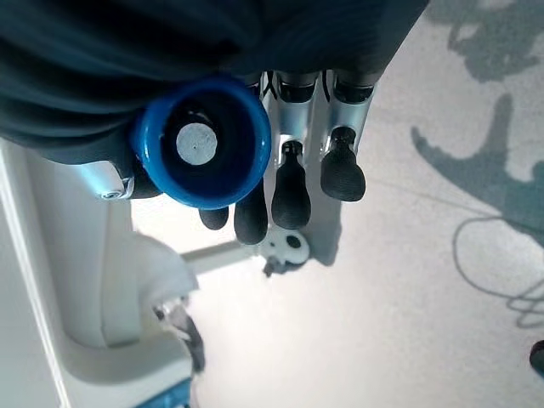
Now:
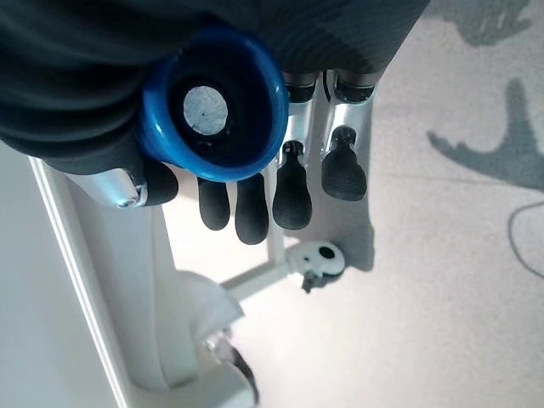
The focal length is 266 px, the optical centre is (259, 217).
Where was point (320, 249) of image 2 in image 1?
[288, 237]
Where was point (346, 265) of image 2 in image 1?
[309, 257]
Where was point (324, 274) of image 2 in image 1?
[286, 261]
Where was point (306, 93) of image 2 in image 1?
on the gripper
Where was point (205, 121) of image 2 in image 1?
moved
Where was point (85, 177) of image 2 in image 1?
on the gripper
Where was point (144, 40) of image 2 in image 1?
on the gripper
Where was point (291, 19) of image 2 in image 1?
on the gripper
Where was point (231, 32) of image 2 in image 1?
on the gripper
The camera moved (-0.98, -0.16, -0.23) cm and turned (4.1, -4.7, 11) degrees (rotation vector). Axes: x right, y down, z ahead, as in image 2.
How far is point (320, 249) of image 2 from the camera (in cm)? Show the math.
In image 1: (288, 237)
Lens distortion: small
With the camera's turn undone = (288, 237) rotated by (-4.1, 4.7, -11) degrees = (316, 248)
Shift in x = 316 − 320 = -4 px, too small to triangulate
Estimated depth ≈ 61.7 cm
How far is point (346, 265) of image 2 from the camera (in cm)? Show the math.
In image 1: (309, 257)
Lens distortion: small
With the camera's turn undone = (309, 257) rotated by (-4.1, 4.7, -11) degrees = (341, 265)
Shift in x = 341 − 346 = -5 px, too small to triangulate
Estimated depth ≈ 57.8 cm
